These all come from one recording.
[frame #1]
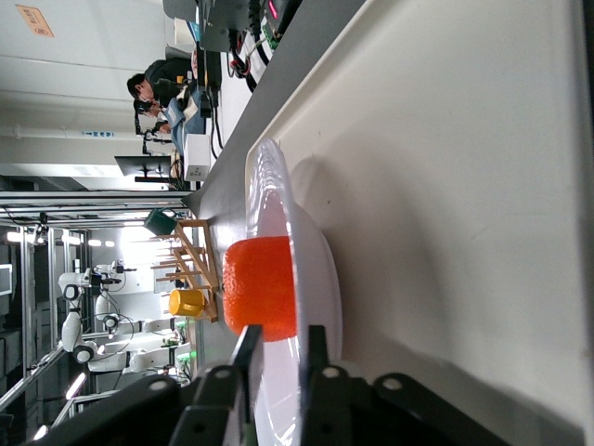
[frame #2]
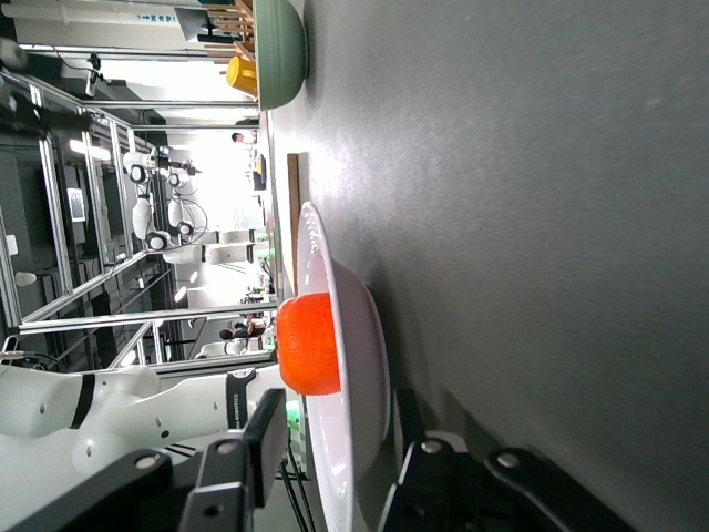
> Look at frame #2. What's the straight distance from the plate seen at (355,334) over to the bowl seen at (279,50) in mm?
Going straight from the plate seen at (355,334) to the bowl seen at (279,50) covers 368 mm.
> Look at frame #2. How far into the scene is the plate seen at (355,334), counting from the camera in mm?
From where the picture was taken, the plate seen at (355,334) is about 207 mm away.
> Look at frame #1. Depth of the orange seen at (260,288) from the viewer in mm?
The camera is separated from the orange seen at (260,288) by 199 mm.
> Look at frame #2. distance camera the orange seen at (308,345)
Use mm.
The camera sees the orange seen at (308,345) at a depth of 216 mm.
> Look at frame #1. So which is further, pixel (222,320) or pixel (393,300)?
Out of pixel (222,320) and pixel (393,300), the one further from the camera is pixel (222,320).
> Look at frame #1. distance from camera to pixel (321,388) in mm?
The range from the camera to pixel (321,388) is 107 mm.
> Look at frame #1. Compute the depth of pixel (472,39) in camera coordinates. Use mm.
In camera coordinates, pixel (472,39) has a depth of 121 mm.
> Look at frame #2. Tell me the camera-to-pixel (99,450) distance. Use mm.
The estimated depth of pixel (99,450) from the camera is 690 mm.
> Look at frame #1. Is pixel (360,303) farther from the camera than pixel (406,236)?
Yes
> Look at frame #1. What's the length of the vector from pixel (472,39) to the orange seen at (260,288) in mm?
The straight-line distance between pixel (472,39) and the orange seen at (260,288) is 149 mm.
